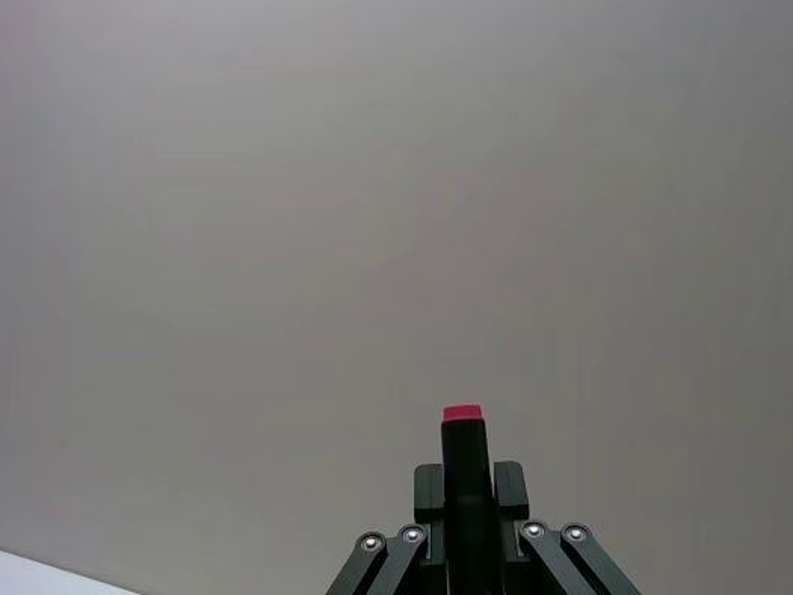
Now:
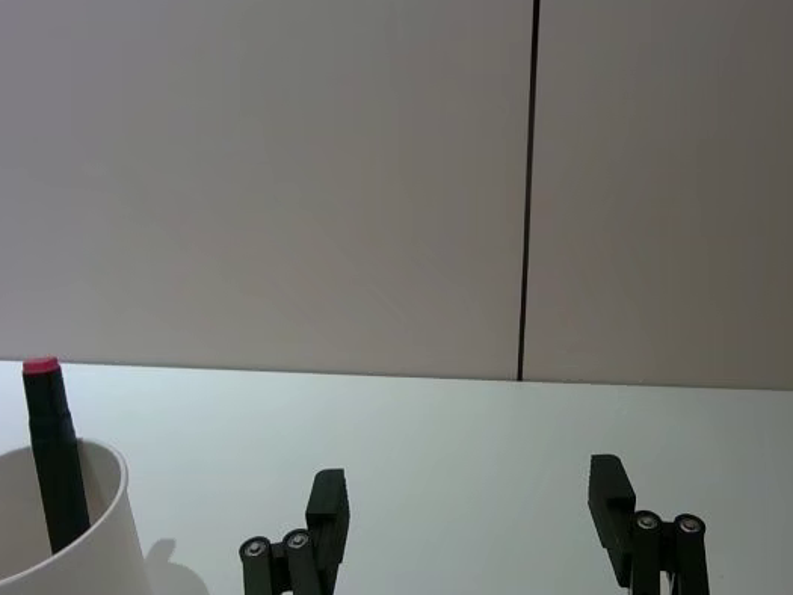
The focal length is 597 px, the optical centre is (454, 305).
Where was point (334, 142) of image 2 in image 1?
[590, 409]
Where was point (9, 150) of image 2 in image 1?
[270, 376]
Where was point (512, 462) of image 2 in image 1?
out of view
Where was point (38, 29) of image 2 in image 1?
[328, 280]
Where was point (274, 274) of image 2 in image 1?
hidden
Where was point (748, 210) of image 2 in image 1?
out of view
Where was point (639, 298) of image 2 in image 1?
out of view
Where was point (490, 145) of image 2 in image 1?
[769, 433]
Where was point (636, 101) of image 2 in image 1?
out of view
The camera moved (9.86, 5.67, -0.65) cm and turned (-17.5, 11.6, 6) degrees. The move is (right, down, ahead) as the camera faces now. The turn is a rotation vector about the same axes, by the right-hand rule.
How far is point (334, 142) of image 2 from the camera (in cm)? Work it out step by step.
Same point in image 1: (590, 409)
Lens distortion: small
Corrected for the turn = (590, 409) rotated by (17.5, -11.6, -6) degrees = (466, 216)
Parallax in x = 466 − 334 = 132 px
Pixels from centre = 466 − 454 = 12 px
Depth = (focal length × move right − pixels from centre × move ahead) / parallax = (597 × 9.86 − 12 × (-0.65)) / 132 = (5886.42 − (-7.8)) / 132 = 5894.22 / 132 = 44.7 cm
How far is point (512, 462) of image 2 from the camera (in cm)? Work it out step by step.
Same point in image 1: out of view, so can't triangulate
Estimated depth ≈ 45.3 cm
